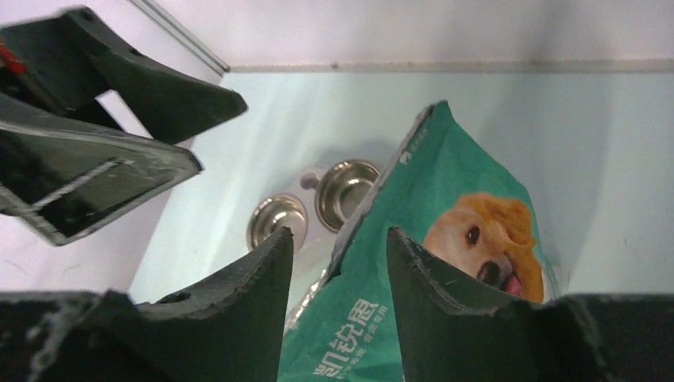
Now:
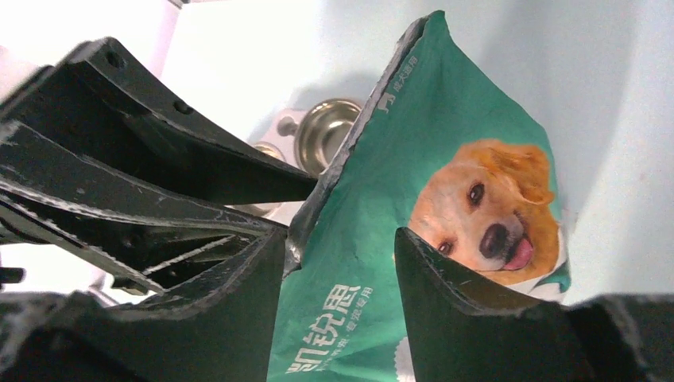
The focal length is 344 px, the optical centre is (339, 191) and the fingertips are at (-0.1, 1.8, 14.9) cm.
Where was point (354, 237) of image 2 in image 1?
[377, 260]
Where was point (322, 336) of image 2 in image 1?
[344, 343]
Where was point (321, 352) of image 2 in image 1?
[343, 358]
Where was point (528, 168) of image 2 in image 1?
[513, 217]
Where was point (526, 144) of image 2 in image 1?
[511, 198]
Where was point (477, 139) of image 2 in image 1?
[473, 192]
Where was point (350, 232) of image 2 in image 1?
[374, 256]
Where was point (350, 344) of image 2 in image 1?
[367, 355]
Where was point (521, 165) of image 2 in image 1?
[508, 214]
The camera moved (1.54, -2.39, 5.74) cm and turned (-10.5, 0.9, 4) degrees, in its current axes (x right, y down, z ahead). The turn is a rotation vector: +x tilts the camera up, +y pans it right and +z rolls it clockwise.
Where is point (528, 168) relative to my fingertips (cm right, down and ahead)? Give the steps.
Match in image 1: (513, 217)
Lens distortion: small
Corrected for the turn = (513, 217) rotated by (10.5, -0.9, -4) degrees = (506, 142)
Disparity in y = 142 - 168 = -26 px
Pixels from centre = 142 - 191 = -49 px
Depth = (focal length × move down - pixels from centre × move ahead) / disparity = (344 × (-2.39) - (-49) × 5.74) / (-26) = (-822.16 - (-281.26)) / (-26) = -540.9 / (-26) = 20.8 cm
Right of the camera = (x - centre x) × depth / focal length = (528 - 339) × 20.8 / 344 = 11.4 cm
Down from the camera = (y - centre y) × depth / focal length = (168 - 191) × 20.8 / 344 = -1.4 cm
Offset = (right, down, depth) - fingertips = (11.4, -1.4, 20.8) - (-0.1, 1.8, 14.9) = (11.5, -3.2, 5.9) cm
Is that point where the fingertips would close? no
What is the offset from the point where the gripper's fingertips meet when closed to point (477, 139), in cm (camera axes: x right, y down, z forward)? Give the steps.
Match in image 1: (473, 192)
Lens distortion: small
Corrected for the turn = (473, 192) rotated by (10.5, -0.9, -4) degrees = (467, 119)
Disparity in y = 119 - 139 = -20 px
Pixels from centre = 119 - 191 = -72 px
Depth = (focal length × move down - pixels from centre × move ahead) / disparity = (344 × (-2.39) - (-72) × 5.74) / (-20) = (-822.16 - (-413.28)) / (-20) = -408.88 / (-20) = 20.4 cm
Right of the camera = (x - centre x) × depth / focal length = (477 - 339) × 20.4 / 344 = 8.2 cm
Down from the camera = (y - centre y) × depth / focal length = (139 - 191) × 20.4 / 344 = -3.1 cm
Offset = (right, down, depth) - fingertips = (8.2, -3.1, 20.4) - (-0.1, 1.8, 14.9) = (8.3, -4.9, 5.5) cm
Is that point where the fingertips would close? no
